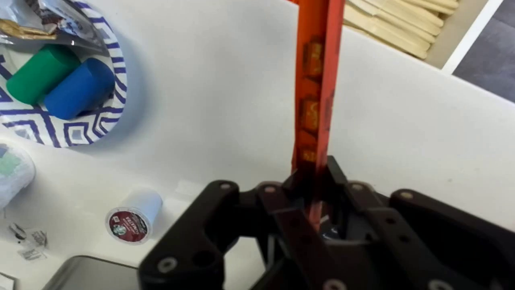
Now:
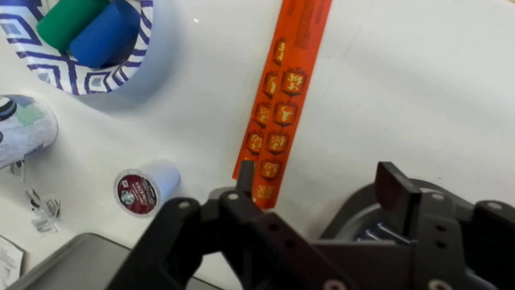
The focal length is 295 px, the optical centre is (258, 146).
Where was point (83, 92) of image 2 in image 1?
[64, 145]
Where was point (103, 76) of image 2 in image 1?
[82, 128]
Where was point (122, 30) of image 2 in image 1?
[95, 87]
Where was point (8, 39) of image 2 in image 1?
out of view
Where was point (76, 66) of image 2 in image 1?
[51, 117]
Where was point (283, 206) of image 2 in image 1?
hidden
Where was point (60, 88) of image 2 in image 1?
[41, 142]
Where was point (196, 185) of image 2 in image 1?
[179, 206]
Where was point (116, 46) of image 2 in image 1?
[89, 100]
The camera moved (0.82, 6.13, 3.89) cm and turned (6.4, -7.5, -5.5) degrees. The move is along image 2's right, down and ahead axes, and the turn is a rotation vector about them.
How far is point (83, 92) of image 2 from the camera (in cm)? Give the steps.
Same point in image 1: (64, 145)
Lens distortion: small
With the camera's turn undone = (64, 145) rotated by (-6.4, 7.5, 5.5) degrees = (114, 161)
Parallax in y = 161 - 92 = 69 px
Pixels from centre = 161 - 146 = 15 px
Depth = (focal length × move down - pixels from centre × move ahead) / parallax = (295 × 6.13 - 15 × 3.89) / 69 = (1808.35 - 58.35) / 69 = 1750 / 69 = 25.4 cm
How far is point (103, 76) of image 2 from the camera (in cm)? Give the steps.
Same point in image 1: (82, 128)
Lens distortion: small
With the camera's turn undone = (82, 128) rotated by (-6.4, 7.5, 5.5) degrees = (132, 147)
Parallax in y = 147 - 76 = 71 px
Pixels from centre = 147 - 146 = 1 px
Depth = (focal length × move down - pixels from centre × move ahead) / parallax = (295 × 6.13 - 1 × 3.89) / 71 = (1808.35 - 3.89) / 71 = 1804.46 / 71 = 25.4 cm
